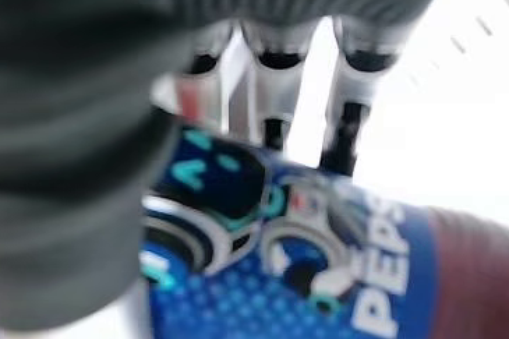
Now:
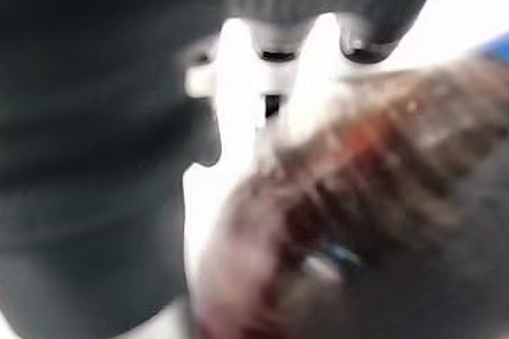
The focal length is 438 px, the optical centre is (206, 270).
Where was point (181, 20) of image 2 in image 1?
on the gripper
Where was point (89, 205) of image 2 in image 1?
on the gripper
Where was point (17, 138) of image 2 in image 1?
on the gripper
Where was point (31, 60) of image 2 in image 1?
on the gripper
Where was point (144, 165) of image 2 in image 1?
on the gripper
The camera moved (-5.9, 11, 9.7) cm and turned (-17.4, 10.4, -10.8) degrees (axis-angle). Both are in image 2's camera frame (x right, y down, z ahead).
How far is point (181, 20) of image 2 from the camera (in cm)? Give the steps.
Match in image 1: it moves with the camera, so can't triangulate
Estimated depth ≈ 5.3 cm
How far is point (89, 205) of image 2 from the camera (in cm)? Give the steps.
Match in image 1: it moves with the camera, so can't triangulate
Estimated depth ≈ 6.1 cm
